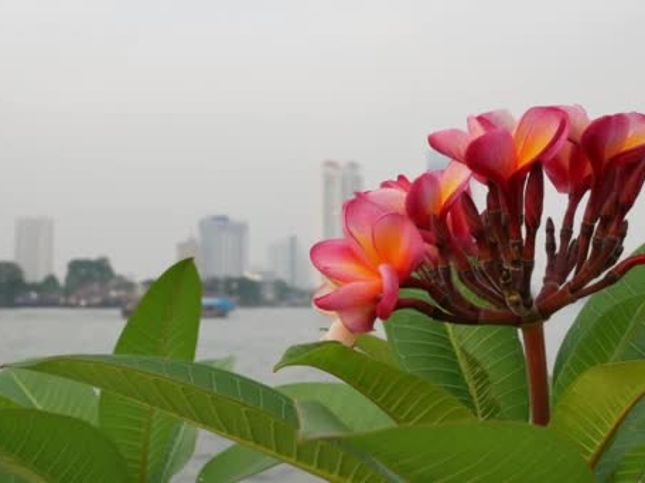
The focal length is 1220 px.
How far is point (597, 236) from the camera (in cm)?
63.6
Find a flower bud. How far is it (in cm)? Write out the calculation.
Position in the image: (533, 198)
Edge pixels: (532, 229), (538, 164)
Apparent size = √((538 − 532)² + (229 − 164)²) = 65 px
Actual size ≈ 3.5 cm
Depth = focal length × actual size / apparent size = 1220 × 3.5 / 65 = 65.7 cm
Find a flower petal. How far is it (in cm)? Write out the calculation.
Position in the image: (361, 226)
Edge pixels: (357, 197), (372, 266)
Apparent size = √((372 − 357)² + (266 − 197)²) = 71 px
Actual size ≈ 3.7 cm
Depth = focal length × actual size / apparent size = 1220 × 3.7 / 71 = 63.6 cm
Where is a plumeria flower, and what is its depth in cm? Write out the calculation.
Position in the image: (504, 141)
Edge pixels: (436, 150), (567, 129)
Apparent size = √((567 − 436)² + (150 − 129)²) = 133 px
Actual size ≈ 6.9 cm
Depth = focal length × actual size / apparent size = 1220 × 6.9 / 133 = 63.3 cm
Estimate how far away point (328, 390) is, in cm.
80.2
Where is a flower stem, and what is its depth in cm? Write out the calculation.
Position in the image: (536, 373)
Edge pixels: (532, 325), (541, 425)
Apparent size = √((541 − 532)² + (425 − 325)²) = 100 px
Actual size ≈ 5.2 cm
Depth = focal length × actual size / apparent size = 1220 × 5.2 / 100 = 63.4 cm
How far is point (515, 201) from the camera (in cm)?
63.7
